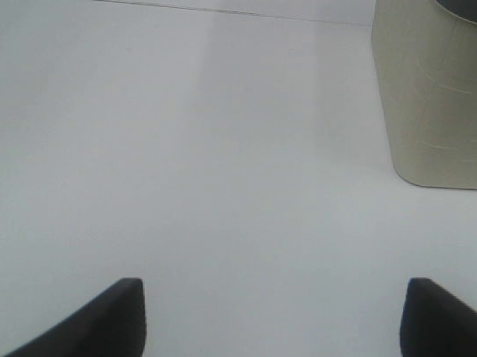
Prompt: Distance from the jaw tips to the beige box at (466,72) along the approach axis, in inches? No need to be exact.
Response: about 10 in

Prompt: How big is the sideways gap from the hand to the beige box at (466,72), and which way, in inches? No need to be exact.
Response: right: 6 in

